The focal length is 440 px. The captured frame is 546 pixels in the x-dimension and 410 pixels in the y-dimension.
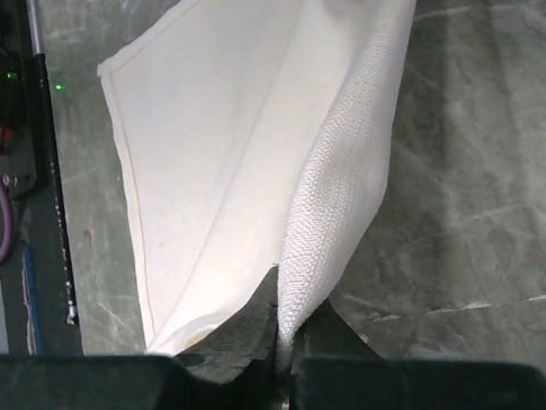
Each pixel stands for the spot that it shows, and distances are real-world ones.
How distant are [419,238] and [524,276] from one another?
1.76 inches

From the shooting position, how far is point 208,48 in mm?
273

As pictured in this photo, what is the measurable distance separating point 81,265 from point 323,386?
0.369m

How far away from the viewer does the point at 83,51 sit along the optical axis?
36.8 cm

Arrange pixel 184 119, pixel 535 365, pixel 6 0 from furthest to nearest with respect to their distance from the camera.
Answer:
pixel 6 0 → pixel 184 119 → pixel 535 365

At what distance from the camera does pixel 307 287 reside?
112 millimetres

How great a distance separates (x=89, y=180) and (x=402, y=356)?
27.5 cm

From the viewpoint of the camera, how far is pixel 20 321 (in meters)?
0.417

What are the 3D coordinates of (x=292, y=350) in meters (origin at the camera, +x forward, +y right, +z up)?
(0.082, 0.004, -0.027)

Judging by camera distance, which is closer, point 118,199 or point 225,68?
point 225,68

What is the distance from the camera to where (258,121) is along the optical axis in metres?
0.243

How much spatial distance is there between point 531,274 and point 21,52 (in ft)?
1.436

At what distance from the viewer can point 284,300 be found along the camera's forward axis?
10.7cm

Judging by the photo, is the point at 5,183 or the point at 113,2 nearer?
the point at 113,2

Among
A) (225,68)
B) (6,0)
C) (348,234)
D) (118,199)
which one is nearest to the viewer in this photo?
(348,234)

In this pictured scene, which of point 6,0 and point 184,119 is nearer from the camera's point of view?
point 184,119

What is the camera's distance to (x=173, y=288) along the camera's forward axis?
29.0 centimetres

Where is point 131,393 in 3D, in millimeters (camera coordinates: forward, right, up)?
(32, -10, -14)

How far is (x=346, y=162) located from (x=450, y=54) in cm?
9.2

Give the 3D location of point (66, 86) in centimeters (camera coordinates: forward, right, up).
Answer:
(38.4, -17.0, 9.8)

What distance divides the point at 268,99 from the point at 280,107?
11 mm

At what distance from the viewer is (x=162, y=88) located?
302 mm

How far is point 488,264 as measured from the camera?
17.1 centimetres
